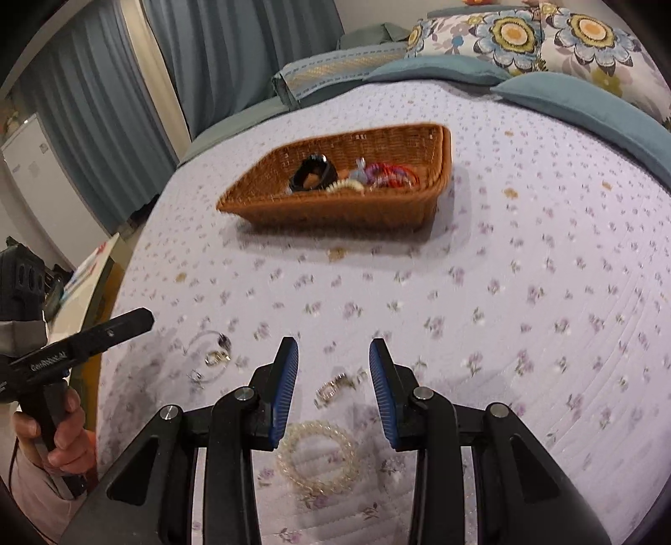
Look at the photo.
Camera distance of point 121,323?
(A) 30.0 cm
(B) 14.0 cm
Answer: (B)
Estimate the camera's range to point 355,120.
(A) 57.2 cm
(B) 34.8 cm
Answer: (A)
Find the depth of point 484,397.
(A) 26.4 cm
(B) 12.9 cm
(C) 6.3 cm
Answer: (B)
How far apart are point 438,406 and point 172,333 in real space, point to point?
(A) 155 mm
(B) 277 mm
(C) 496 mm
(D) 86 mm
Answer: (B)
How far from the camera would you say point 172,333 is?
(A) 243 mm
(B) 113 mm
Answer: (A)
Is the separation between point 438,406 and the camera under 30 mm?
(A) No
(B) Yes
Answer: (A)
